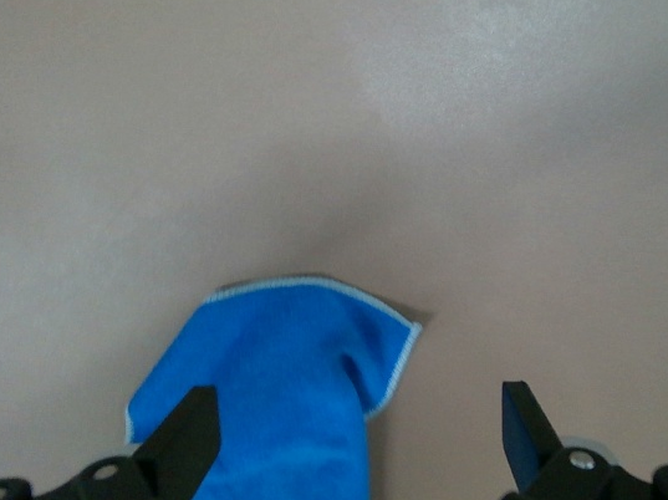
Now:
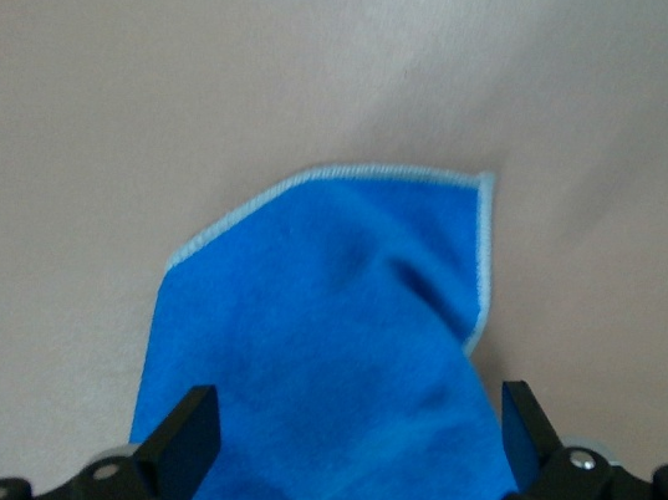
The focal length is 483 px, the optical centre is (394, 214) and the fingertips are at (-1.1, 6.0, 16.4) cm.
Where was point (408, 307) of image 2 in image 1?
[341, 380]
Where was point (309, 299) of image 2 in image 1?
[285, 354]
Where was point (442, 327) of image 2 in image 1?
[356, 399]
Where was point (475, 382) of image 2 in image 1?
[363, 440]
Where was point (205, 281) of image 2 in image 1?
[226, 317]
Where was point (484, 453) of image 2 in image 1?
[351, 483]
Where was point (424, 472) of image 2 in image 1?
[311, 480]
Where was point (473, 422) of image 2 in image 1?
[353, 463]
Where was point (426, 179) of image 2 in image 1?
[382, 310]
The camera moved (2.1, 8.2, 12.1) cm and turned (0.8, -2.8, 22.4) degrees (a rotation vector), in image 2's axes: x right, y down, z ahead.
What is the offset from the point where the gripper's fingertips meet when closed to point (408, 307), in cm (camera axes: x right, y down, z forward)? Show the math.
In image 1: (341, 380)
Lens distortion: small
Corrected for the turn = (341, 380) rotated by (-0.8, 2.8, -22.4) degrees = (433, 390)
Disparity in y = 390 - 307 = 83 px
Pixels from centre = 390 - 214 = 176 px
Depth = (focal length * move down - pixels from centre * move ahead) / disparity = (483 * 8.2 - 176 * 12.1) / 83 = (3960.6 - 2129.6) / 83 = 1831 / 83 = 22.1 cm
Right of the camera = (x - centre x) * depth / focal length = (408 - 394) * 22.1 / 483 = 0.6 cm
Down from the camera = (y - centre y) * depth / focal length = (307 - 214) * 22.1 / 483 = 4.3 cm
From the fingertips = (right, down, depth) - fingertips = (0.6, 4.3, 22.1) - (-1.1, 6.0, 16.4) = (1.7, -1.7, 5.7) cm
Between the fingers? no
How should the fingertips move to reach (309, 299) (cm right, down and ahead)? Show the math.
In image 1: (285, 354)
Lens distortion: small
Corrected for the turn = (285, 354) rotated by (-0.8, 2.8, -22.4) degrees = (371, 387)
Disparity in y = 387 - 299 = 88 px
Pixels from centre = 387 - 214 = 173 px
Depth = (focal length * move down - pixels from centre * move ahead) / disparity = (483 * 8.2 - 173 * 12.1) / 88 = (3960.6 - 2093.3) / 88 = 1867.3 / 88 = 21.2 cm
Right of the camera = (x - centre x) * depth / focal length = (309 - 394) * 21.2 / 483 = -3.7 cm
Down from the camera = (y - centre y) * depth / focal length = (299 - 214) * 21.2 / 483 = 3.7 cm
From the fingertips = (right, down, depth) - fingertips = (-3.7, 3.7, 21.2) - (-1.1, 6.0, 16.4) = (-2.6, -2.3, 4.8) cm
Between the fingers? no
